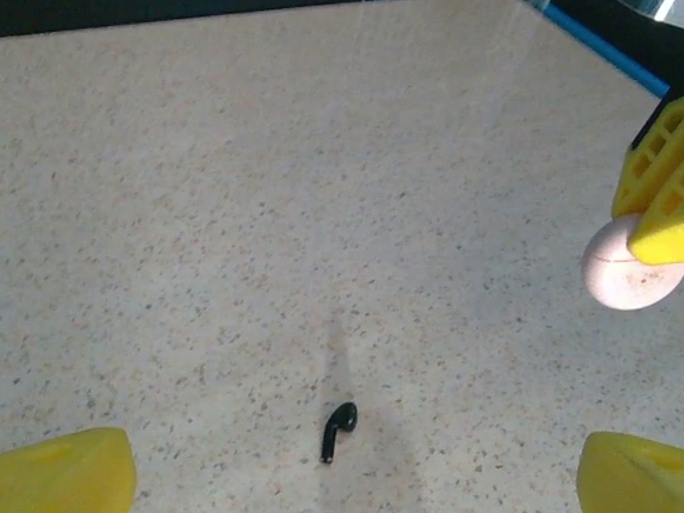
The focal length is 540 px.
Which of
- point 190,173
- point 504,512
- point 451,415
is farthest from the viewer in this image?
point 190,173

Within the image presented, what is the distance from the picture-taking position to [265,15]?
0.555 meters

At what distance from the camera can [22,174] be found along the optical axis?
0.356 metres

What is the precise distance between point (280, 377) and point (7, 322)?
0.149 metres

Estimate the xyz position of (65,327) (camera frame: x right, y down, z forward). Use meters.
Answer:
(-0.150, 0.039, 0.292)

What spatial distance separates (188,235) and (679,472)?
1.040 ft

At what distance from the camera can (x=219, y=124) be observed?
0.427 meters

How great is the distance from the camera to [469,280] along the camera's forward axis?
0.369 m

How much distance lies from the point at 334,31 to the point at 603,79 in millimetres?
314

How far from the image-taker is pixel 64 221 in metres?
0.338

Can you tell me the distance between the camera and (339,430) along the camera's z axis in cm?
28.3

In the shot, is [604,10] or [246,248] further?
[604,10]

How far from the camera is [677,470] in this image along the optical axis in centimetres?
7.1

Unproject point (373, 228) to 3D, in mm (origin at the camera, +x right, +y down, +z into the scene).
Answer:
(22, -20, 385)

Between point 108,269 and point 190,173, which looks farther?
point 190,173

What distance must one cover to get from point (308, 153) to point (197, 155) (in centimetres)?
8.4

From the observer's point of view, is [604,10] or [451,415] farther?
[604,10]

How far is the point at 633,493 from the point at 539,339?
28.9cm

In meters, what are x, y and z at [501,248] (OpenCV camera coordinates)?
(0.118, -0.006, 0.395)

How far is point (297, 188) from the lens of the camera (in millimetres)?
397

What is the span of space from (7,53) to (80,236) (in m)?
0.216

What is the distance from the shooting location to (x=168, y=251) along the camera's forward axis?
0.338 metres

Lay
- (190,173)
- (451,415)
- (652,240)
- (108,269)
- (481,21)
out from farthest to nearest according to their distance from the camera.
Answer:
(481,21), (190,173), (108,269), (451,415), (652,240)
